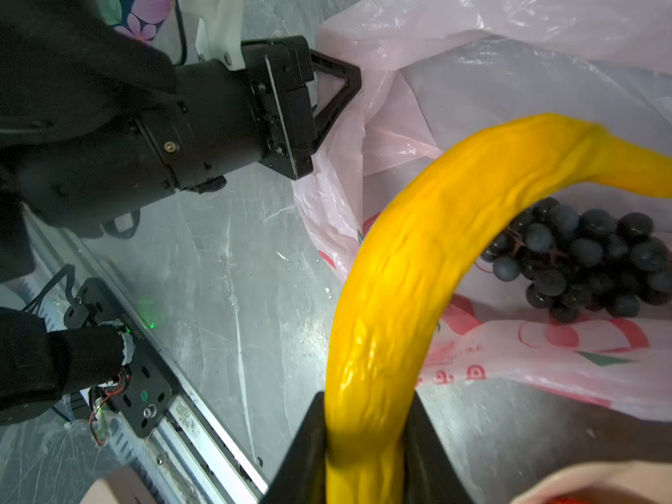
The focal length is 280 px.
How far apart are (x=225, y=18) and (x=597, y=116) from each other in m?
0.282

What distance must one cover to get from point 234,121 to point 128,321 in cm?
34.0

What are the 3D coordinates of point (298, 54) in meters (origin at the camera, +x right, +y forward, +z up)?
(-0.018, 0.143, 0.095)

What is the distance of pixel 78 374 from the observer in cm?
32.0

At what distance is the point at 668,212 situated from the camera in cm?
19.2

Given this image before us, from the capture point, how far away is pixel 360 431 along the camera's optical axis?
0.072 metres

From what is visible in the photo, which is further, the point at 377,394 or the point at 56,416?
the point at 56,416

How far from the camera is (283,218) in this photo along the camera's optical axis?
1.038ft

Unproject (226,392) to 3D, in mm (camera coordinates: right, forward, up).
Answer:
(-118, 324, -144)

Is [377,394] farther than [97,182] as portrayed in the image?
No

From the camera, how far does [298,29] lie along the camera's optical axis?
1.082ft

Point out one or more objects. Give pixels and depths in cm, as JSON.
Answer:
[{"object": "yellow banana", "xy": [434, 244], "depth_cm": 6.6}]

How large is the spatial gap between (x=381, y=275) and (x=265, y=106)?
12.7 cm

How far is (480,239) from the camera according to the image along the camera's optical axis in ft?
0.222

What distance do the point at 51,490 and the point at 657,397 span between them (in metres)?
0.625

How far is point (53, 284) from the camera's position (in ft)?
1.308

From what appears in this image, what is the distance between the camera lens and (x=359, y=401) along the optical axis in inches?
2.80

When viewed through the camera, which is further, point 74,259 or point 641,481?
point 74,259
